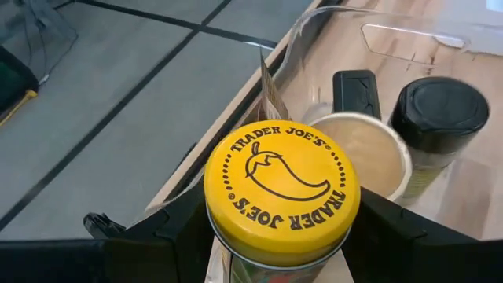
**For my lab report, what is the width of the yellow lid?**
roughly 45mm

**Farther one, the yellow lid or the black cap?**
the black cap

